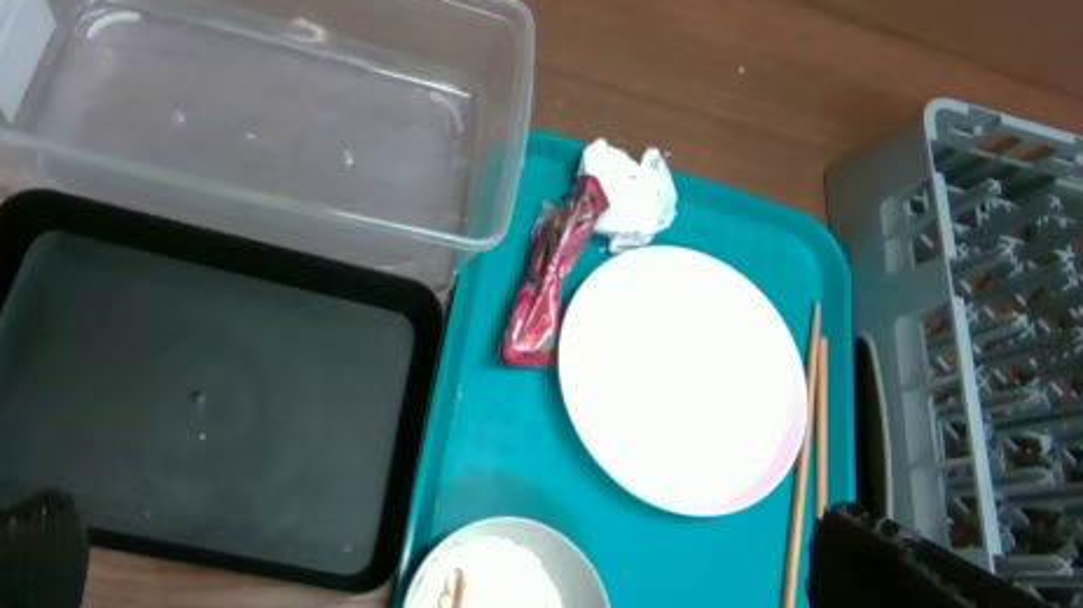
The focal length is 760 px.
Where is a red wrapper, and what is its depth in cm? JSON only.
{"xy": [567, 225], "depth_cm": 51.0}
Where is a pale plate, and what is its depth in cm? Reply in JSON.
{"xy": [679, 363], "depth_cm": 54.1}
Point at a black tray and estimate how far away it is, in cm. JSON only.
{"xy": [181, 368], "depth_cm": 46.1}
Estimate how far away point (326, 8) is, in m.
0.527
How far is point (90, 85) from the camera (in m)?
0.511
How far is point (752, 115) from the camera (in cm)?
65.1
